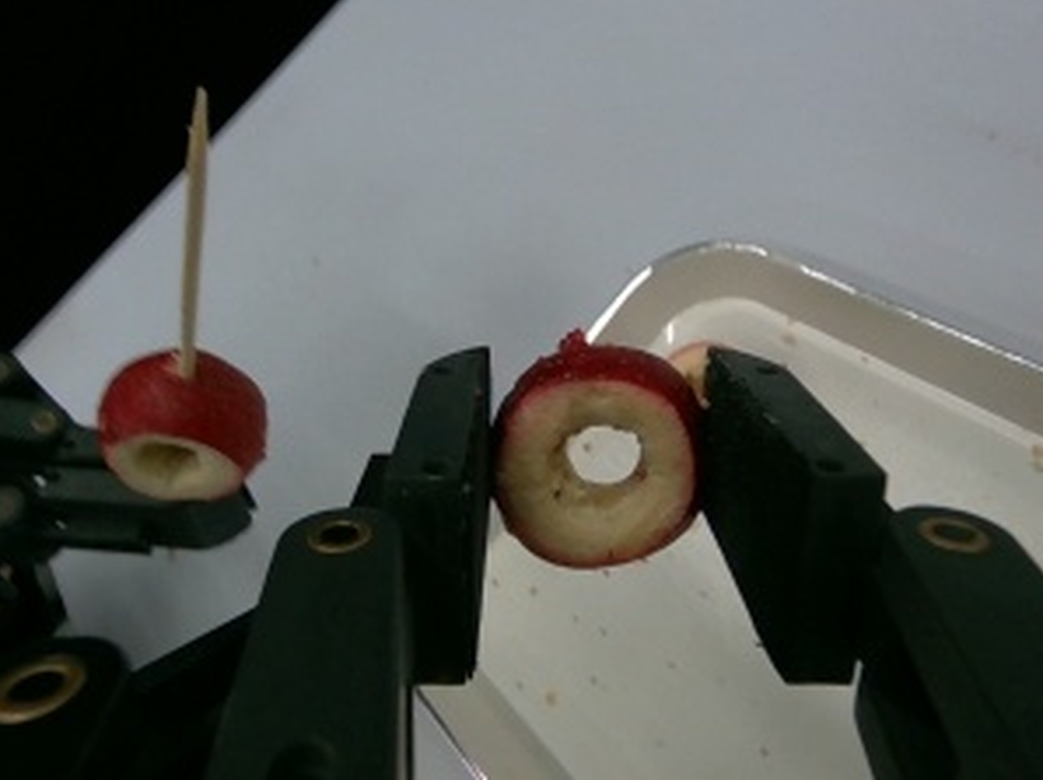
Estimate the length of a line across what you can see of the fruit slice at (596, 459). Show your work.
Real span ≈ 2.8 cm
Endpoints: (596, 348), (596, 564)
Span in the image = 564 - 348 = 216 px
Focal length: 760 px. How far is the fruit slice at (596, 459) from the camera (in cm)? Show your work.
Depth = focal length × real span / span in the image = 760 × 2.8 / 216 = 9.9 cm
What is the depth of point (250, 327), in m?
0.34
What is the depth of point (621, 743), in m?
0.18
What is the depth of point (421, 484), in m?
0.07
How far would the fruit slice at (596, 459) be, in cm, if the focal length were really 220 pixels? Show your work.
Depth = focal length × real span / span in the image = 220 × 2.8 / 216 = 2.9 cm
